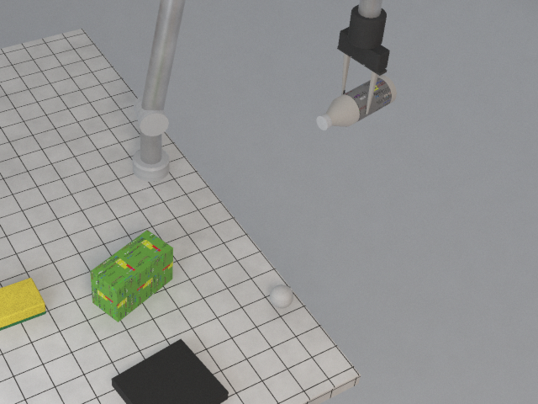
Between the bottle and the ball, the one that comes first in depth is the ball.
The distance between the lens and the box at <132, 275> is 5 feet.
